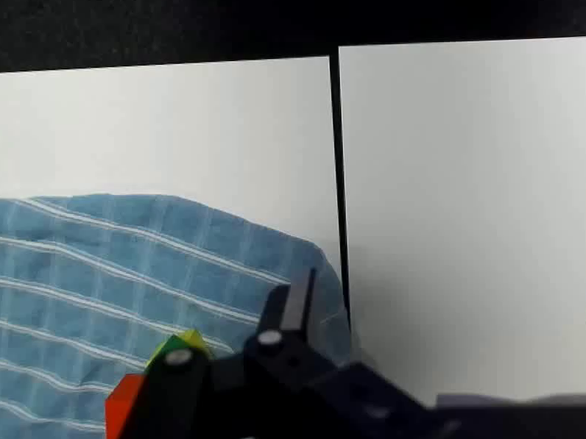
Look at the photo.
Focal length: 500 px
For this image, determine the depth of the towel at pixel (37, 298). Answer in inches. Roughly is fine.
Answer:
roughly 25 inches
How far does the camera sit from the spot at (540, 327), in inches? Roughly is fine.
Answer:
roughly 23 inches
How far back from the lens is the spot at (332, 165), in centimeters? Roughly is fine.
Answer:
roughly 56 centimeters
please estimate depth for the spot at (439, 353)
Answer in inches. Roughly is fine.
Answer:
roughly 24 inches
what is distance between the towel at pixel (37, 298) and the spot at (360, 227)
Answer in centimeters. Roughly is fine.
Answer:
roughly 39 centimeters
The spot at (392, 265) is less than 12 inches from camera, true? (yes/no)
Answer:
no
